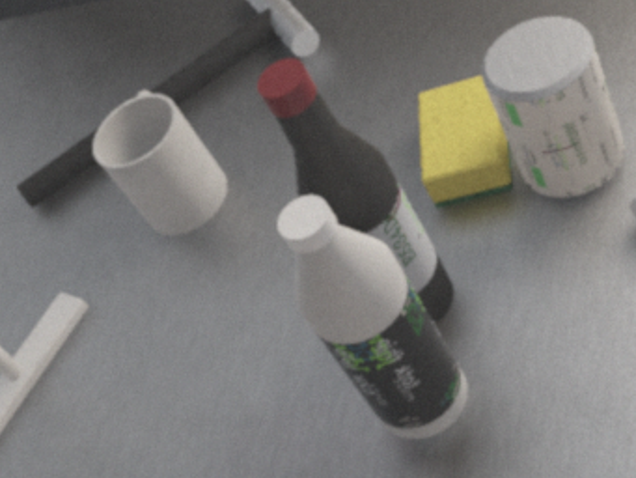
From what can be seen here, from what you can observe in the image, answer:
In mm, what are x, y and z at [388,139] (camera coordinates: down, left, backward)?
(-80, -56, -945)

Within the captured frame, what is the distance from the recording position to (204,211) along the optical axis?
38.06 inches

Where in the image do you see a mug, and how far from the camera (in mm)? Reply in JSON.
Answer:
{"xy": [165, 176], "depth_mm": 927}

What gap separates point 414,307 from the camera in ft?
2.288

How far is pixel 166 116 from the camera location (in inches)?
38.17

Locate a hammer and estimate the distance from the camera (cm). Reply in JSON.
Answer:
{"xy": [193, 77], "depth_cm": 106.4}

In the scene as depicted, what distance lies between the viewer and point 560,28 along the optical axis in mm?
783

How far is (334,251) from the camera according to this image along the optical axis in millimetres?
649

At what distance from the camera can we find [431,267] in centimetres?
79.1

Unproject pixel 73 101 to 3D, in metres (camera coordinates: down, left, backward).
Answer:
(-0.135, 0.242, -1.153)

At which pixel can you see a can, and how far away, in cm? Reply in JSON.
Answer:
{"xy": [554, 105], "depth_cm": 76.4}

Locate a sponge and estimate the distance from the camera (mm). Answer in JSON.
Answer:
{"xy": [461, 144], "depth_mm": 862}

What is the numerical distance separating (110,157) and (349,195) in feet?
1.037

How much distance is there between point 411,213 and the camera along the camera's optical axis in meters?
0.763

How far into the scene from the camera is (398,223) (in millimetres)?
746
